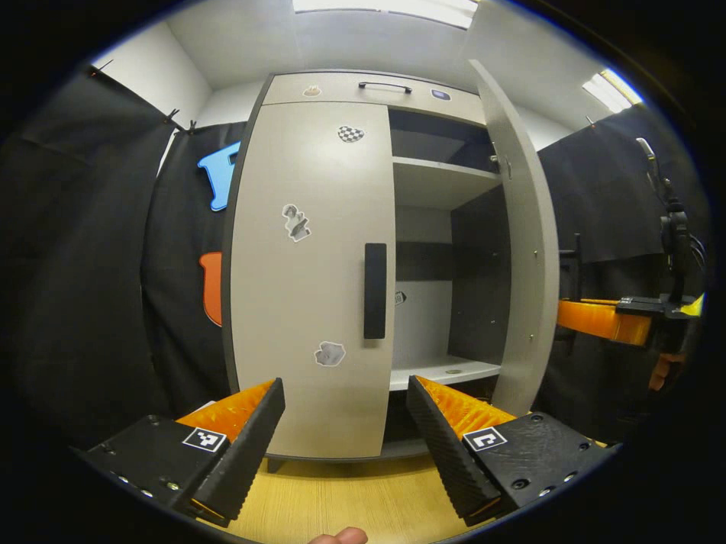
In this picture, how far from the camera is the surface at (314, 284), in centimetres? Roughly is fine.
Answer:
33 centimetres
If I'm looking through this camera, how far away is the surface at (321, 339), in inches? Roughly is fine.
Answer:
13 inches
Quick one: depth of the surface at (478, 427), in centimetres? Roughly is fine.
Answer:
8 centimetres
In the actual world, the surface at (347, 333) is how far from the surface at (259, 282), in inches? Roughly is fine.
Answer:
6 inches
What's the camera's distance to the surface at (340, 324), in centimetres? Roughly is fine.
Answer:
34 centimetres
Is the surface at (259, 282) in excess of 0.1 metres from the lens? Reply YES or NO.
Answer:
YES
